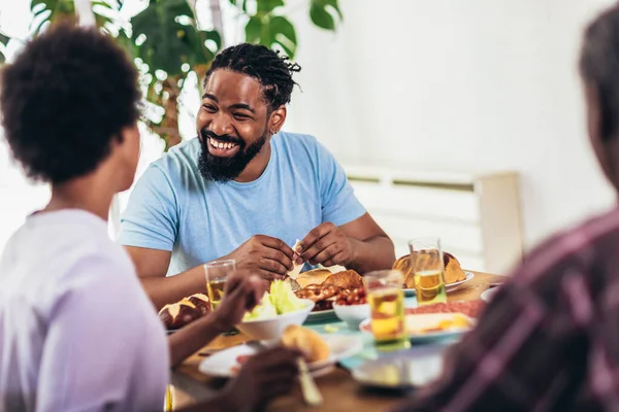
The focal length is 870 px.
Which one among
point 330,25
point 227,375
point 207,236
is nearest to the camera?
point 227,375

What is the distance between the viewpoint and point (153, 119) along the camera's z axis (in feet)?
13.3

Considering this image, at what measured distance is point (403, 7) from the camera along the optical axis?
13.7 feet

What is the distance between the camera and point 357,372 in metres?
1.32

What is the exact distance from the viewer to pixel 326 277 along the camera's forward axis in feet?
6.89

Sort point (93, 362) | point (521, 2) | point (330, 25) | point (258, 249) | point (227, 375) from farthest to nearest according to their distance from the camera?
point (330, 25)
point (521, 2)
point (258, 249)
point (227, 375)
point (93, 362)

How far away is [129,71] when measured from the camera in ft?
4.51

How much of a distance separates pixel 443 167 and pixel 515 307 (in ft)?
10.7

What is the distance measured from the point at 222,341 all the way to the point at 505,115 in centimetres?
221

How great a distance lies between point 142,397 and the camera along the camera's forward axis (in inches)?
50.3

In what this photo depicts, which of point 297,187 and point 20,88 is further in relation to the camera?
point 297,187

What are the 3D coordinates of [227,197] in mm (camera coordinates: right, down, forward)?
(-235, -25, 2494)

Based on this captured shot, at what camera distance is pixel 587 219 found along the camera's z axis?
0.82m

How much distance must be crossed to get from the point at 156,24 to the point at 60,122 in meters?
2.48

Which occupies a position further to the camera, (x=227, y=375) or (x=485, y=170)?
(x=485, y=170)

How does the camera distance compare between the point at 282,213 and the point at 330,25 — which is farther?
the point at 330,25

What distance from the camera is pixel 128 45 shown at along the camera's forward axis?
150 inches

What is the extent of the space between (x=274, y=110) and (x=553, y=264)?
1.88 metres

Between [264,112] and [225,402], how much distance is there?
143 centimetres

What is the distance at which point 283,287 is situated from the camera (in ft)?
5.69

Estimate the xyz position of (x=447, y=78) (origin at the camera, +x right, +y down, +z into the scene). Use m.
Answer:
(0.62, -0.58, 3.95)

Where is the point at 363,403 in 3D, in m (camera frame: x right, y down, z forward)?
(0.08, 0.29, 1.27)

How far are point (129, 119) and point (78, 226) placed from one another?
20 centimetres
